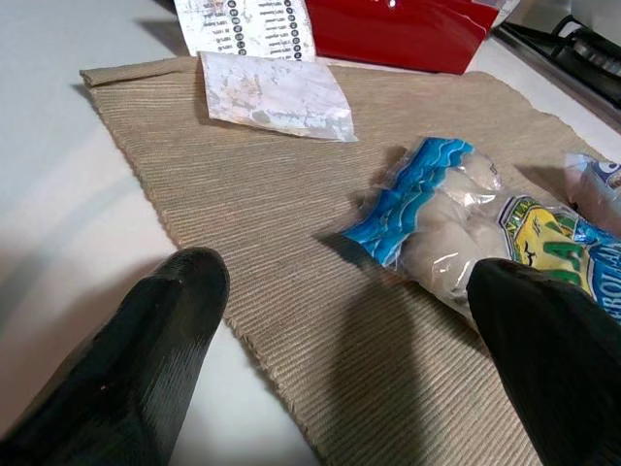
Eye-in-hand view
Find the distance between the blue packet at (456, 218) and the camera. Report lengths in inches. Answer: 5.8 inches
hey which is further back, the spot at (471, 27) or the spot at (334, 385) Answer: The spot at (471, 27)
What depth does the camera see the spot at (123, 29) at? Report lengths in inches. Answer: 7.6 inches
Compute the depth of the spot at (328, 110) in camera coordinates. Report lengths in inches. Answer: 7.8 inches
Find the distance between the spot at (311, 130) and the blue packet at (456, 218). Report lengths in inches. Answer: 3.1 inches
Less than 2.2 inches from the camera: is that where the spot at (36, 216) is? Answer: No
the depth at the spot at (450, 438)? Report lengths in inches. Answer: 4.1 inches
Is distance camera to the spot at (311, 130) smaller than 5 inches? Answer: No
